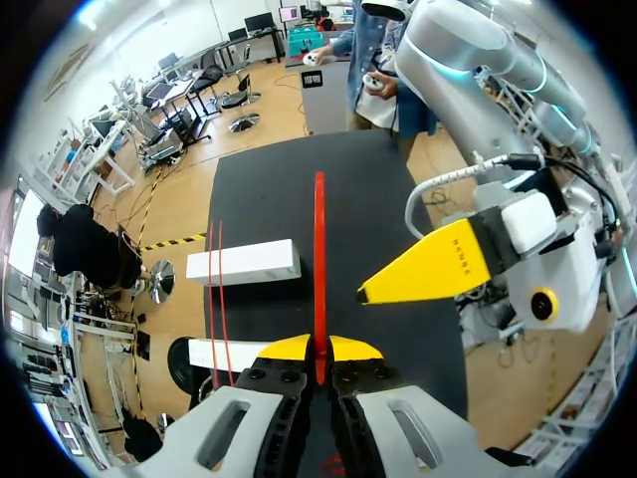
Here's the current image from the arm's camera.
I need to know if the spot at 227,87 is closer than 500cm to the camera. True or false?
true
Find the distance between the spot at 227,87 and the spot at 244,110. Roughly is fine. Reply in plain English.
The Euclidean distance from the spot at 227,87 to the spot at 244,110 measures 117cm.
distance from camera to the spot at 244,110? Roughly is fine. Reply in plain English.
From the viewpoint of this photo, the spot at 244,110 is 218cm away.
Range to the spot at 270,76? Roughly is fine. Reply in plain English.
From the lens, the spot at 270,76 is about 259cm away.
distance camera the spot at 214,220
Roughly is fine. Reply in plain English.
The range from the camera to the spot at 214,220 is 62cm.
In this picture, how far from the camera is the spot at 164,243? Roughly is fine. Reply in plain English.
Seen from the camera, the spot at 164,243 lies at a depth of 152cm.
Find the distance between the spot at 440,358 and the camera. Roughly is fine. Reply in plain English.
The distance from the camera to the spot at 440,358 is 43cm.
